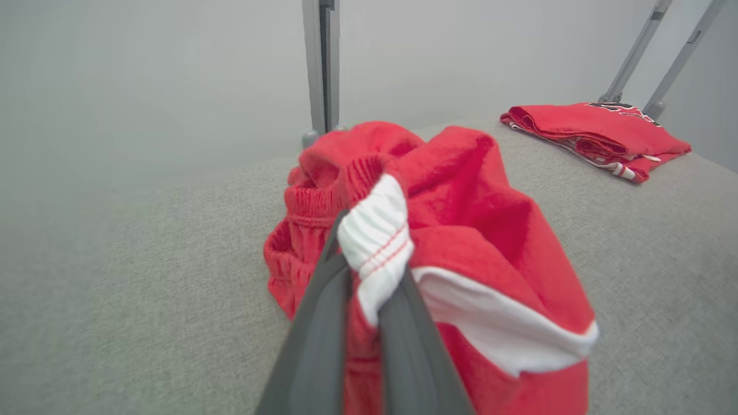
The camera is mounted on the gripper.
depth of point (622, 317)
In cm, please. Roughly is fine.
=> Depth: 19 centimeters.
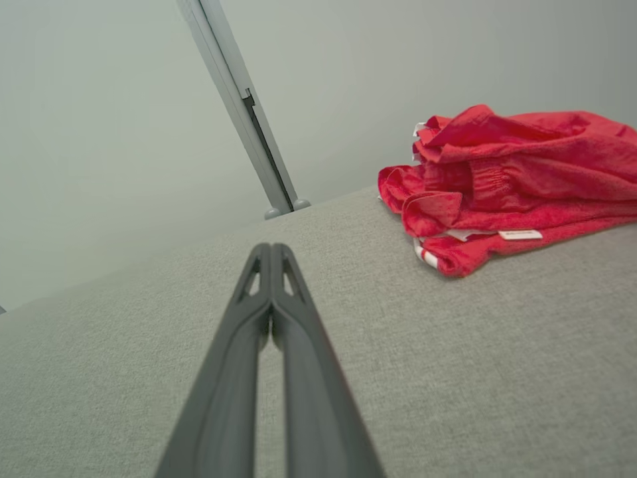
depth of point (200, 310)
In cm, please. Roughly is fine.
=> Depth: 31 centimeters.
